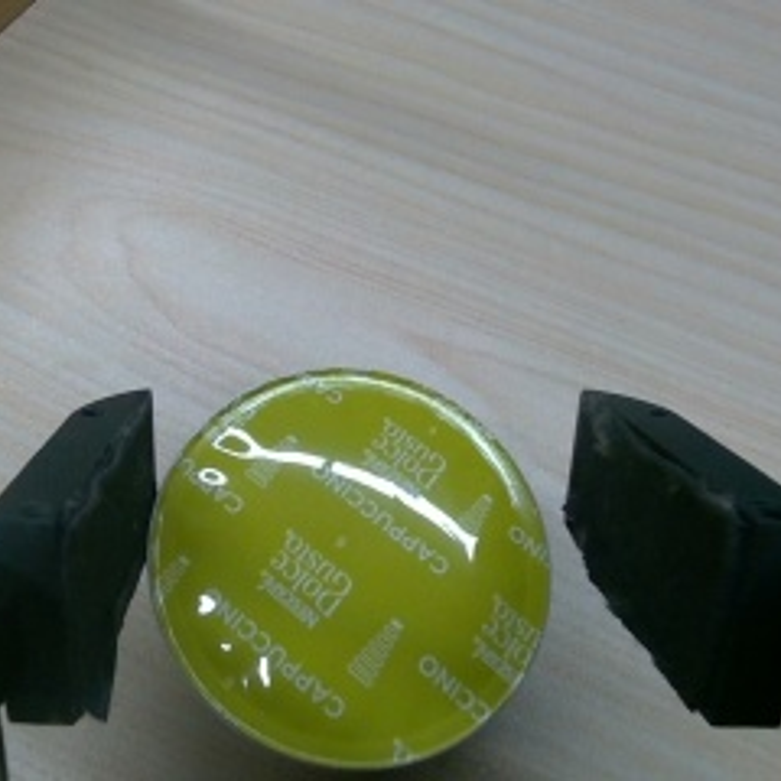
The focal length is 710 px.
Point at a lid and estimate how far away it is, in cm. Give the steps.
Pixel: (353, 567)
Endpoints: (207, 427), (492, 712)
Apparent span = √((492 − 207)² + (712 − 427)²) = 403 px
Actual span ≈ 4.5 cm
Distance from the camera = focal length × actual span ÷ apparent span = 710 × 4.5 ÷ 403 = 7.9 cm
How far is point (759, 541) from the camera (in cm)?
6.4
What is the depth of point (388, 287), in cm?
15.7
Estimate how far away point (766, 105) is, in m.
0.195
